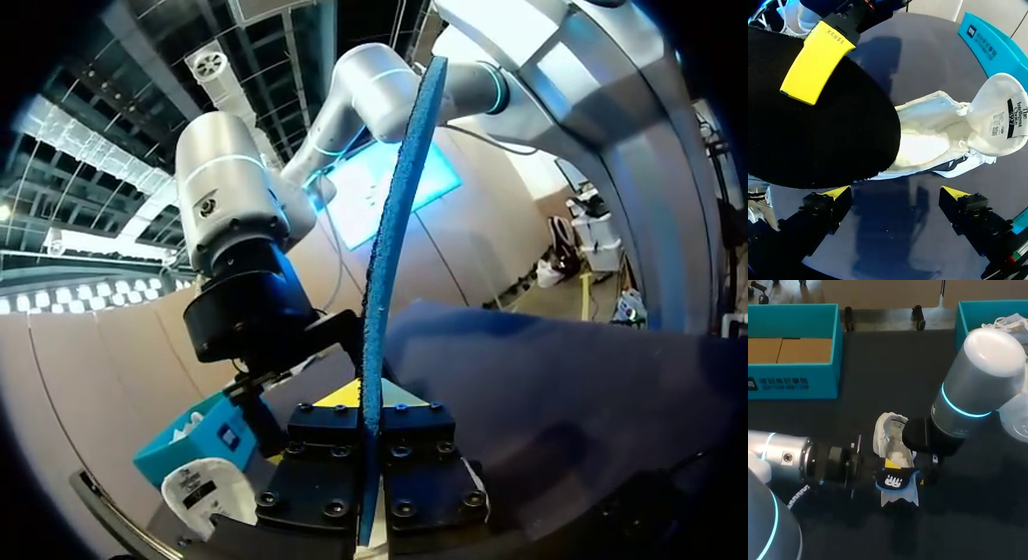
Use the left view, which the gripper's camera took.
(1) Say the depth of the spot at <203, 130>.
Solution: Approx. 17 cm.
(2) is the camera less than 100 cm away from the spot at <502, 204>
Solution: No.
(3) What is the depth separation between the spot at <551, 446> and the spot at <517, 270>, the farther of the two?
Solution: Approx. 213 cm.
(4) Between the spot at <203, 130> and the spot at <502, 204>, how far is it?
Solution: Approx. 264 cm.
